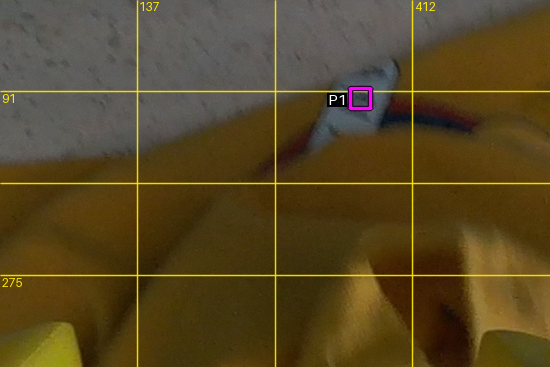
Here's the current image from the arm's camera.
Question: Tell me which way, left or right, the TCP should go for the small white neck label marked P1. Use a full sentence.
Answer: With the gripper as reference, the small white neck label marked P1 sits to the right.

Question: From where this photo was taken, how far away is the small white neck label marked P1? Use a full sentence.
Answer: The depth of the small white neck label marked P1 is 204 mm.

